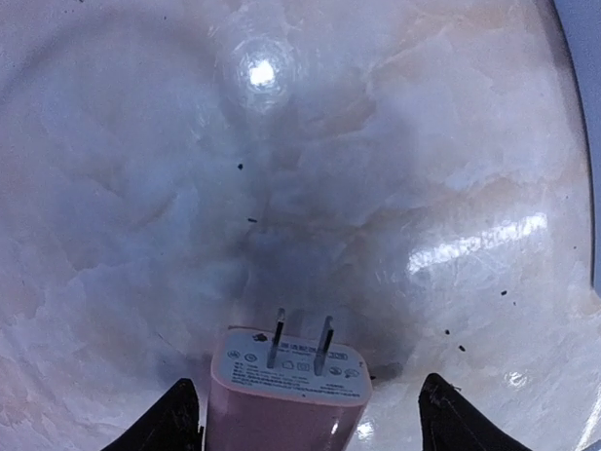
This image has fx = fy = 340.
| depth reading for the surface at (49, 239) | 9 centimeters |
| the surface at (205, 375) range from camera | 10 centimeters |
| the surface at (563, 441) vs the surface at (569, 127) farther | the surface at (563, 441) |
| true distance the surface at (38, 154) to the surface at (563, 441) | 27 centimeters |
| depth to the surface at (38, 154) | 8 centimeters |
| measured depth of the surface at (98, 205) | 9 centimeters |
